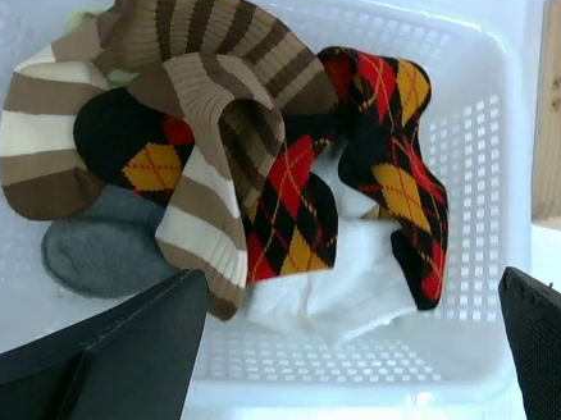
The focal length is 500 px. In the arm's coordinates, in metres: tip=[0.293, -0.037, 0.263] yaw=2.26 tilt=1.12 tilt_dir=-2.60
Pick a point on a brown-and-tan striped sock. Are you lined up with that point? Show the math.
Brown-and-tan striped sock: at (214, 91)
Spot straight below the gripper: (265, 310)
Gap right in the image: about -0.043 m
Gap up in the image: about 0.112 m
Image right, in the arm's axes = (cos(yaw), sin(yaw)) = (cos(2.26), sin(2.26)) = (-0.636, 0.772)
Image up, in the arm's axes = (-sin(yaw), cos(yaw)) = (-0.772, -0.636)
Move = gap right * image right + gap up * image up = -0.043 * (-0.636, 0.772) + 0.112 * (-0.772, -0.636) = (-0.059, -0.104) m
Target = tip + move = (0.293, -0.037) + (-0.059, -0.104) = (0.234, -0.141) m
Distance to move = sqrt((-0.059)^2 + (-0.104)^2) = 0.120 m
Lined up (within 0.02 m)? 0.120 >= 0.02, so no
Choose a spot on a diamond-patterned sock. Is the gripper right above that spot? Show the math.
Diamond-patterned sock: at (291, 226)
Spot straight below the gripper: (265, 310)
Gap right in the image: about 0.006 m
Gap up in the image: about 0.048 m
Image right, in the arm's axes = (cos(yaw), sin(yaw)) = (cos(2.26), sin(2.26)) = (-0.636, 0.772)
Image up, in the arm's axes = (-sin(yaw), cos(yaw)) = (-0.772, -0.636)
Move = gap right * image right + gap up * image up = 0.006 * (-0.636, 0.772) + 0.048 * (-0.772, -0.636) = (-0.041, -0.026) m
Target = tip + move = (0.293, -0.037) + (-0.041, -0.026) = (0.252, -0.063) m
Distance to move = sqrt((-0.041)^2 + (-0.026)^2) = 0.049 m
Lined up (within 0.02 m)? 0.049 >= 0.02, so no
